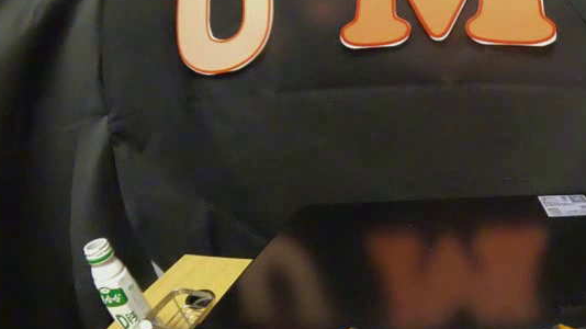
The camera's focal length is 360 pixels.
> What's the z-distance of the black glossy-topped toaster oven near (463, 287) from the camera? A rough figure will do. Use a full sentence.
The camera is separated from the black glossy-topped toaster oven near (463, 287) by 16 centimetres.
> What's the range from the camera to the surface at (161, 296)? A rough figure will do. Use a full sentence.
From the lens, the surface at (161, 296) is about 53 centimetres away.
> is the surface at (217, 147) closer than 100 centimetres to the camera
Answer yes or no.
Yes
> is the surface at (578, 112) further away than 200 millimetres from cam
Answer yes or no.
Yes
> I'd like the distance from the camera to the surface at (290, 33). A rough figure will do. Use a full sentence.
The camera is separated from the surface at (290, 33) by 59 centimetres.
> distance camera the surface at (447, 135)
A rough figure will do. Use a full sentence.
Measured from the camera, the surface at (447, 135) is 53 centimetres away.
